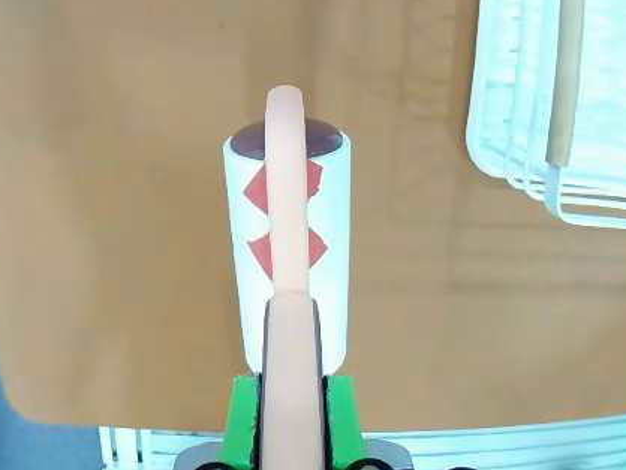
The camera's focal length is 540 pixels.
rack (x, y)	(617, 62)
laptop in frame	no
point (370, 313) distance to camera	44 centimeters
est. distance point (60, 330) to point (387, 78)	32 centimeters
